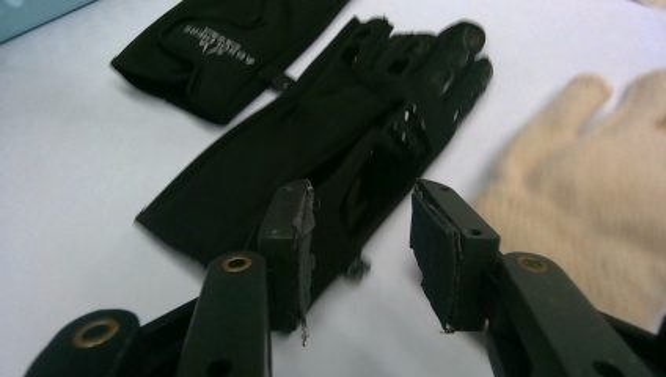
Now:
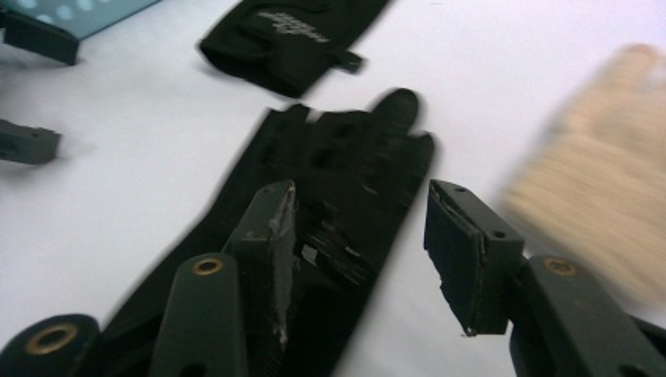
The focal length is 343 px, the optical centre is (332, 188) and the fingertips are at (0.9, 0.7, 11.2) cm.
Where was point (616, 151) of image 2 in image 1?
[545, 205]
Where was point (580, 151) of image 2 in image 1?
[509, 203]
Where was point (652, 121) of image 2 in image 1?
[587, 171]
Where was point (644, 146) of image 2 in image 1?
[577, 201]
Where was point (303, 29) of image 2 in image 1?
[231, 48]
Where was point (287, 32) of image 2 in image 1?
[213, 52]
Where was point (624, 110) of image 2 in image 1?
[563, 155]
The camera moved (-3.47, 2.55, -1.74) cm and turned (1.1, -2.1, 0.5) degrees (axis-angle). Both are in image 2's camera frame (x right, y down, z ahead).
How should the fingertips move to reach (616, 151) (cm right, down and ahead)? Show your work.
Match in image 1: (545, 205)
Lens distortion: small
Corrected for the turn = (545, 205) rotated by (-1.1, 2.1, -0.5) degrees = (563, 210)
Shift in y = 210 - 151 = 59 px
Pixels from centre = 210 - 188 = 22 px
Depth = (focal length × move down - pixels from centre × move ahead) / shift = (343 × 2.55 - 22 × (-1.74)) / 59 = (874.65 - (-38.28)) / 59 = 912.93 / 59 = 15.5 cm
Right of the camera ≈ 13.0 cm
Down from the camera ≈ -1.7 cm
From the fingertips = (right, down, depth) - fingertips = (13.0, -1.7, 15.5) - (0.9, 0.7, 11.2) = (12.1, -2.4, 4.3) cm
Between the fingers? no
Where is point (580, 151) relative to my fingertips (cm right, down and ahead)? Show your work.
Match in image 1: (509, 203)
Lens distortion: small
Corrected for the turn = (509, 203) rotated by (-1.1, 2.1, -0.5) degrees = (526, 208)
Shift in y = 208 - 151 = 57 px
Pixels from centre = 208 - 188 = 20 px
Depth = (focal length × move down - pixels from centre × move ahead) / shift = (343 × 2.55 - 20 × (-1.74)) / 57 = (874.65 - (-34.8)) / 57 = 909.45 / 57 = 16.0 cm
Right of the camera = (x - centre x) × depth / focal length = (580 - 332) × 16.0 / 343 = 11.6 cm
Down from the camera = (y - centre y) × depth / focal length = (151 - 188) × 16.0 / 343 = -1.7 cm
From the fingertips = (right, down, depth) - fingertips = (11.6, -1.7, 16.0) - (0.9, 0.7, 11.2) = (10.7, -2.4, 4.8) cm
Between the fingers? no
